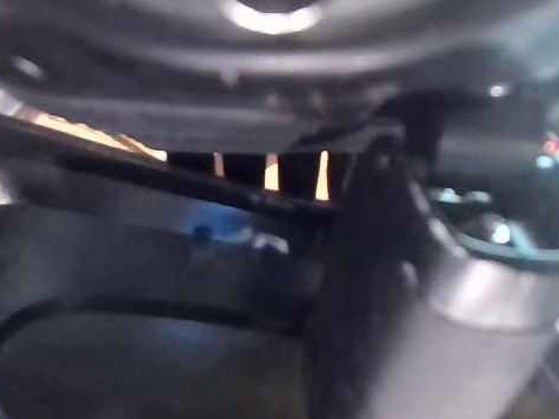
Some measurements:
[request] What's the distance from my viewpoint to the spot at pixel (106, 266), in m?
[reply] Roughly 0.092 m.
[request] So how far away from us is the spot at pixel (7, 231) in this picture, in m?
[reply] Roughly 0.092 m.
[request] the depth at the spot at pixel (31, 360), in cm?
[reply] Roughly 7.7 cm.
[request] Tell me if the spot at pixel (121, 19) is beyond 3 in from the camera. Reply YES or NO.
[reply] NO.
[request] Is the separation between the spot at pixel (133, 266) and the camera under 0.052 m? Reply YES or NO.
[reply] NO.
